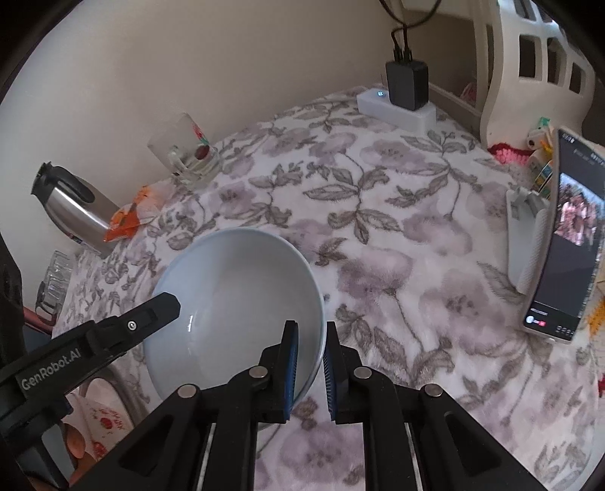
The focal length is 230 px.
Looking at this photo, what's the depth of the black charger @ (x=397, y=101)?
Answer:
227 mm.
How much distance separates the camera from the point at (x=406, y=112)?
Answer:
229 mm.
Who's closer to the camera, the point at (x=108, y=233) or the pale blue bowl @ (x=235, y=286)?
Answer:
The pale blue bowl @ (x=235, y=286).
